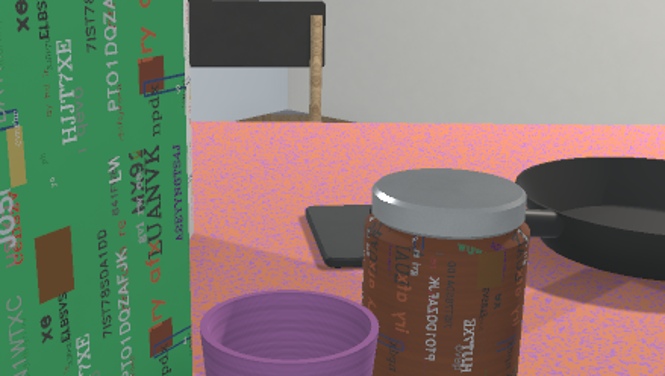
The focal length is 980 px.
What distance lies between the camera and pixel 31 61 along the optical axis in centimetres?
42.5

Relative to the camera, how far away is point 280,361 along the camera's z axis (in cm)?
35.6

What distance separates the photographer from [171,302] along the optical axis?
538mm

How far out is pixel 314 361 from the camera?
1.169 ft

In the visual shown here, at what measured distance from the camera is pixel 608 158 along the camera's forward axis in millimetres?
943

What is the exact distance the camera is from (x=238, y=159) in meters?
1.081

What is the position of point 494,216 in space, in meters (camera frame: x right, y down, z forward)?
(0.075, 0.013, 0.451)

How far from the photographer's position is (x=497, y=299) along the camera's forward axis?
461 mm

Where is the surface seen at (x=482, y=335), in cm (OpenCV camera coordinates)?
(7.1, 7.0, 46.3)

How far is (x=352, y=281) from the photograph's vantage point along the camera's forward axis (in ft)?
2.428
